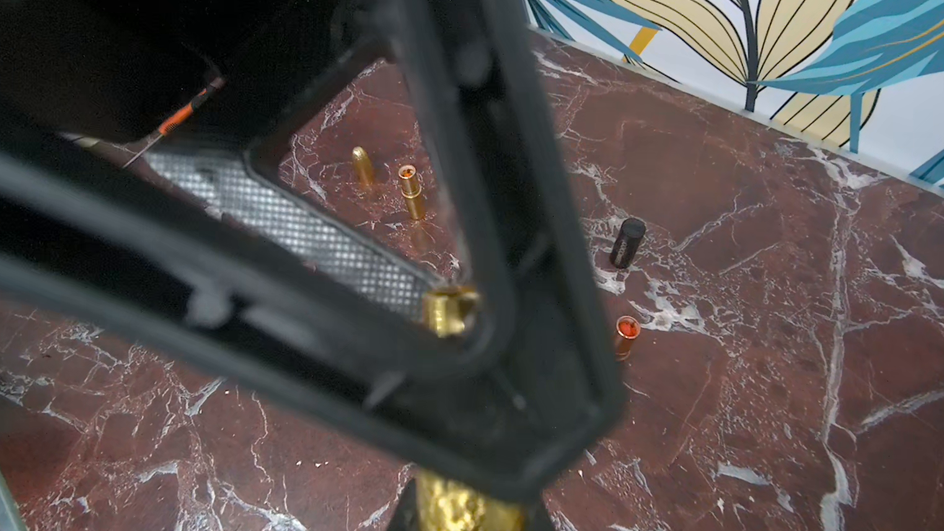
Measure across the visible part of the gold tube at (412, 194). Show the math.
Physical size ≈ 5.6 cm
Endpoints: (405, 165), (418, 219)
Size in pixels = sqrt((418 - 405)^2 + (219 - 165)^2) = 56 px
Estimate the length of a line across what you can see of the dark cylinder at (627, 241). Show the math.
Physical size ≈ 4.7 cm
Endpoints: (616, 267), (637, 219)
Size in pixels = sqrt((637 - 616)^2 + (267 - 219)^2) = 52 px
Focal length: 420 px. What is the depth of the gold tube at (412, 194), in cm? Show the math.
Distance from the camera = focal length * physical size / size in pixels = 420 * 5.6 / 56 = 42.0 cm
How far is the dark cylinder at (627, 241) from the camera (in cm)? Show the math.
Distance from the camera = focal length * physical size / size in pixels = 420 * 4.7 / 52 = 38.0 cm
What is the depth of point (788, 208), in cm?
41.0
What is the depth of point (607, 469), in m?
0.307
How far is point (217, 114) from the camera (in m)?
0.084
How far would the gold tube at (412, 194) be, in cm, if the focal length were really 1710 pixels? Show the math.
Distance from the camera = focal length * physical size / size in pixels = 1710 * 5.6 / 56 = 171.0 cm
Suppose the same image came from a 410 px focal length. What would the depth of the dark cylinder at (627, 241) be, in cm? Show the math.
Distance from the camera = focal length * physical size / size in pixels = 410 * 4.7 / 52 = 37.1 cm
